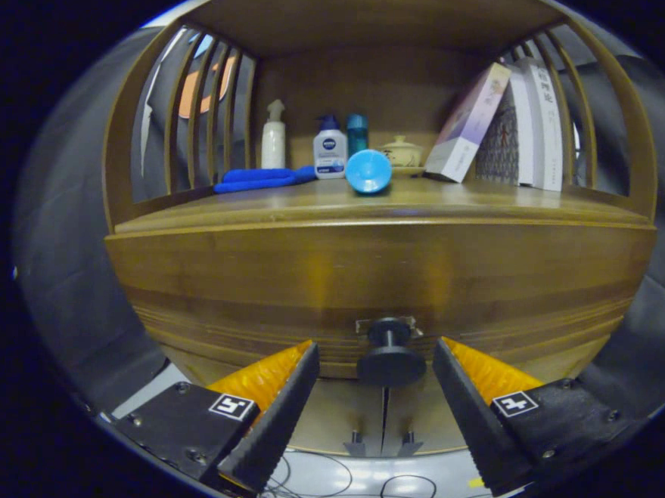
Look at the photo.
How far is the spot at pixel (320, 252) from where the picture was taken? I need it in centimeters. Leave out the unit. 12.4
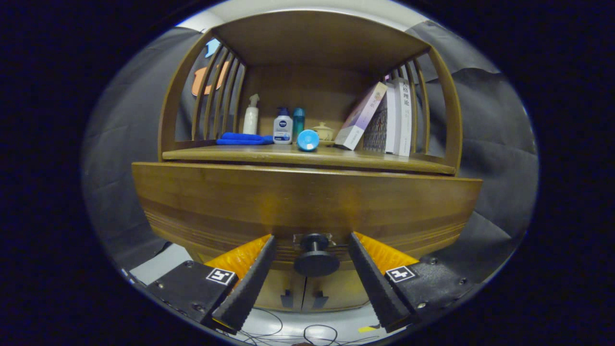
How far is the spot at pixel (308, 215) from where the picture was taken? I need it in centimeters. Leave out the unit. 13.2
